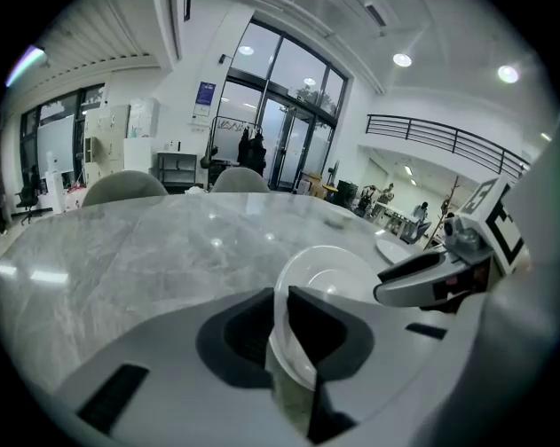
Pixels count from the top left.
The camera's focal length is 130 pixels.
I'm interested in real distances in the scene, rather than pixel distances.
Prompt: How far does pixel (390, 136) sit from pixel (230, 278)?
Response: 18.2 ft

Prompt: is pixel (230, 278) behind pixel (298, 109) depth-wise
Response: Nope

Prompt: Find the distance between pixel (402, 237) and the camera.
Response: 5.1 ft

